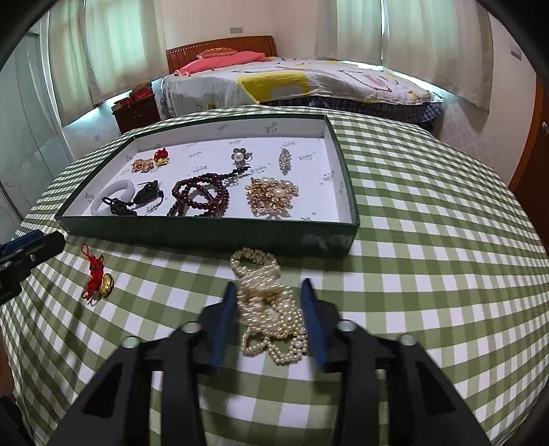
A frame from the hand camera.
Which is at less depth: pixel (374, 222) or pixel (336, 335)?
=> pixel (336, 335)
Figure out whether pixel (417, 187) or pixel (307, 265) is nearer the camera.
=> pixel (307, 265)
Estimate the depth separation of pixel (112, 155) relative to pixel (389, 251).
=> 11.2 centimetres
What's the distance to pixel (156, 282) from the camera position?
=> 13.9 centimetres
